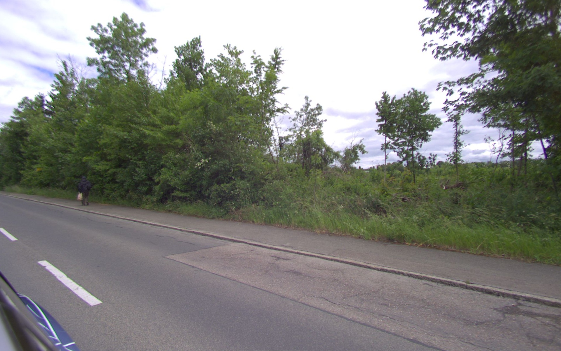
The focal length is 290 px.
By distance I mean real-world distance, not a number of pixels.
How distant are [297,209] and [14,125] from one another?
1815 inches

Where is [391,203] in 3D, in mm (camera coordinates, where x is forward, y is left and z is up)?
(8967, -3549, -854)

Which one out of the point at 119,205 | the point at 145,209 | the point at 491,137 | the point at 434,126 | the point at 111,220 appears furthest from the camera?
the point at 434,126

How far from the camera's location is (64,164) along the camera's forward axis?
24.9 meters

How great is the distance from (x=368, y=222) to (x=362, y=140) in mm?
30104

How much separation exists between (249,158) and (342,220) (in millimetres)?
5185

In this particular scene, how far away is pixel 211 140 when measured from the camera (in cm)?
1191

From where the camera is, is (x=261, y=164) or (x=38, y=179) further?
(x=38, y=179)

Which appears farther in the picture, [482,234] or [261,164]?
[261,164]

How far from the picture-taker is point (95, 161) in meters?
20.5

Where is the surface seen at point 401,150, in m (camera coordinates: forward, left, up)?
(23.07, -9.89, 1.86)

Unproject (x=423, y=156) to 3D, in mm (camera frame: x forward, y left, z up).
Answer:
(24768, -12501, 1462)

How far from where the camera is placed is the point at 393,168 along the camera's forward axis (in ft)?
83.8

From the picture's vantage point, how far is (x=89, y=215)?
13.8 metres

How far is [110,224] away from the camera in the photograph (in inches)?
421

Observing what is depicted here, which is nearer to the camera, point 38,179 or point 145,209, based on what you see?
point 145,209

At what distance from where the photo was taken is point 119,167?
18.3 m

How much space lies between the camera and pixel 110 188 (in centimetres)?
1768

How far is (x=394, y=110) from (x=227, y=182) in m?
17.3

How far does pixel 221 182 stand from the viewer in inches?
447

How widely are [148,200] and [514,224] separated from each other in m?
14.7

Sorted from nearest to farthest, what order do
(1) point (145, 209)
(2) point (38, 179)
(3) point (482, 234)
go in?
1. (3) point (482, 234)
2. (1) point (145, 209)
3. (2) point (38, 179)

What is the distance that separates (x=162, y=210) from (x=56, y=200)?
1623 centimetres
